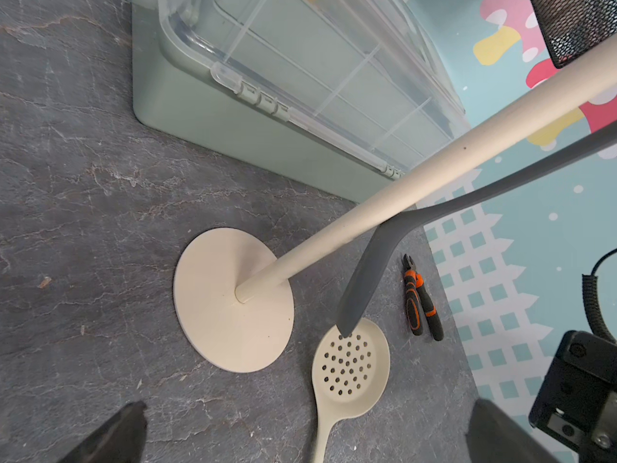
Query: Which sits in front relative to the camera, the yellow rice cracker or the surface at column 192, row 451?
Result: There isn't a yellow rice cracker in this view.
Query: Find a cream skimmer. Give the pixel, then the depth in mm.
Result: column 350, row 364, 369 mm
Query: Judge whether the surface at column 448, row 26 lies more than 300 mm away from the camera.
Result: yes
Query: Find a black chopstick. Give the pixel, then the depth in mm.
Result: I don't see any black chopstick in this image.
